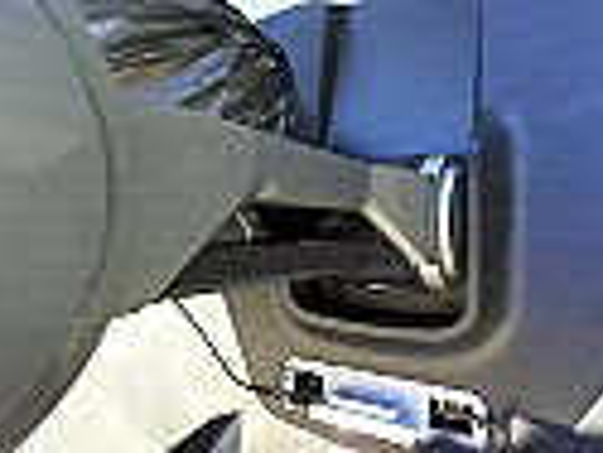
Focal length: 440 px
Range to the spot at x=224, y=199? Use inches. 6.9
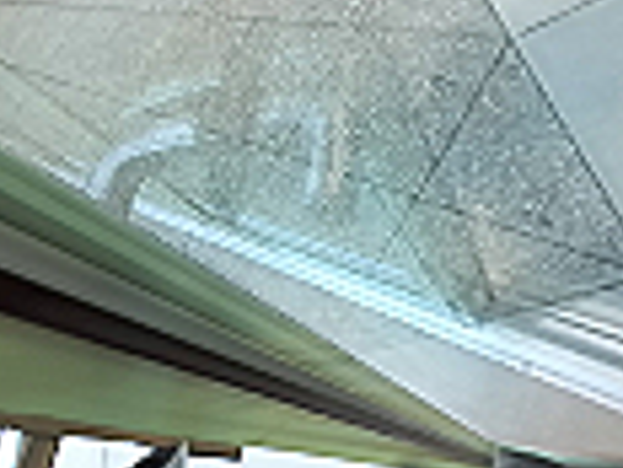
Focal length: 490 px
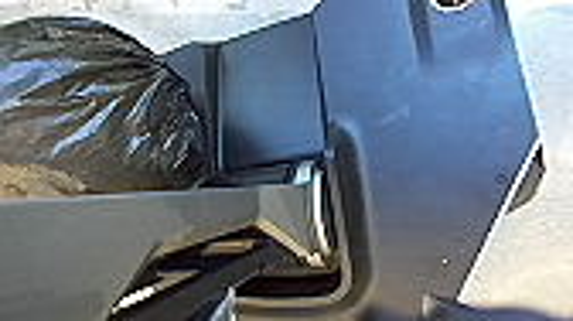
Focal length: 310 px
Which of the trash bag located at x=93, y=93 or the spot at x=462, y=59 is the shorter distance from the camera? trash bag located at x=93, y=93
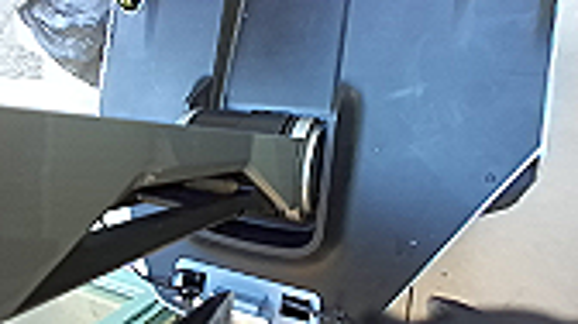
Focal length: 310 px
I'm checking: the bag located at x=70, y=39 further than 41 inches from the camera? no
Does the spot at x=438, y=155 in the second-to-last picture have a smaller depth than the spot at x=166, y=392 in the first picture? yes
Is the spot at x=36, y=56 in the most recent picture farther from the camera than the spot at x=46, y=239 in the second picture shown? yes
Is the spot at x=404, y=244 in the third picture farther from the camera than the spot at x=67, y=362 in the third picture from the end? yes
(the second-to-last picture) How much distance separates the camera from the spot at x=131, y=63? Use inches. 12.6
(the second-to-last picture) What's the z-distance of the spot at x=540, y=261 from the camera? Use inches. 21.7
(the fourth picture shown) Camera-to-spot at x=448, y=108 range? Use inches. 14.4
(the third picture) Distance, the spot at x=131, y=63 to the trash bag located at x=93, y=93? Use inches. 2.0
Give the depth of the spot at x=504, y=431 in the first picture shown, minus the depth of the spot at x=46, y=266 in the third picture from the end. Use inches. 8.6
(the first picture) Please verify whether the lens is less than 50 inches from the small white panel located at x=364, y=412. yes
